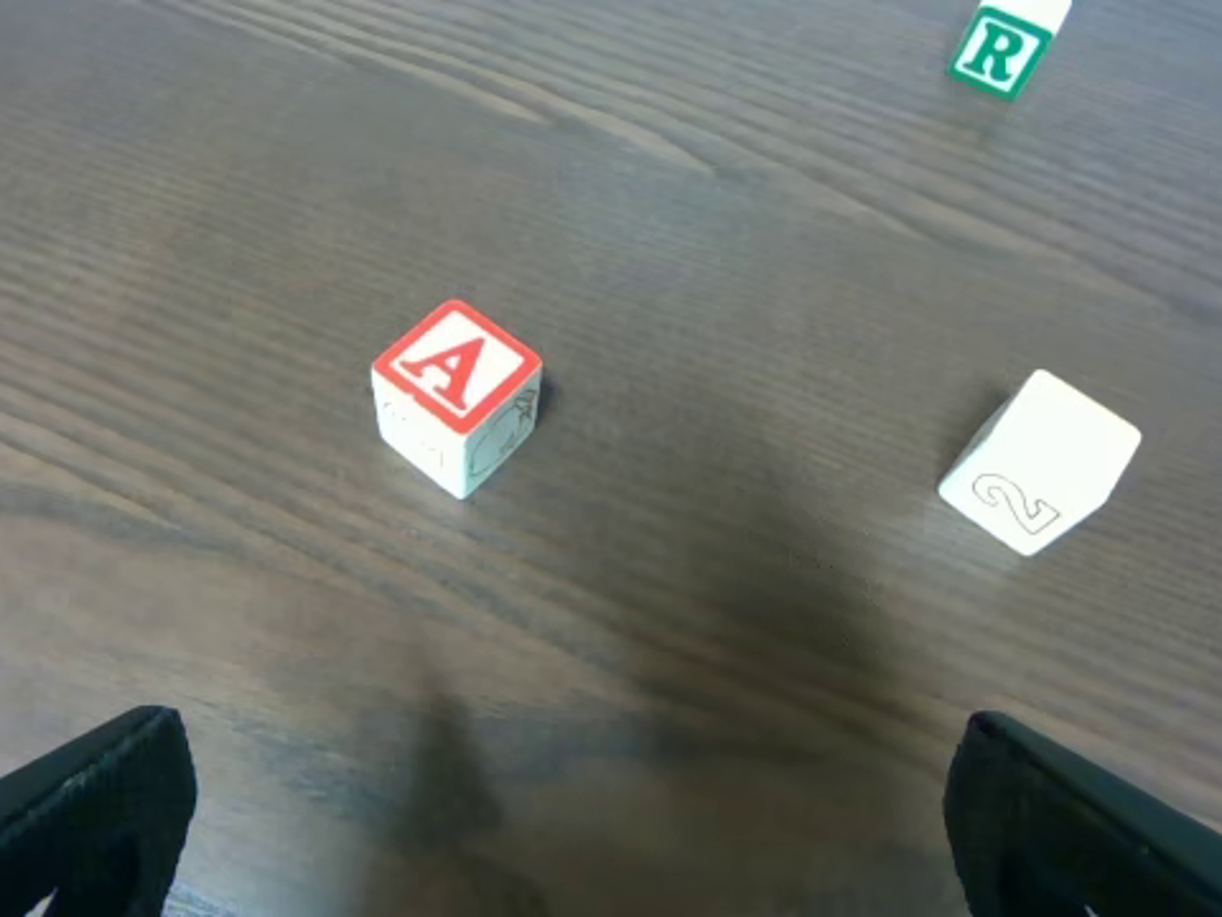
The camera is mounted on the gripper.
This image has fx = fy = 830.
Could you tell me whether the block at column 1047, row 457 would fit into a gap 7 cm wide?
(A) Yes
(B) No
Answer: A
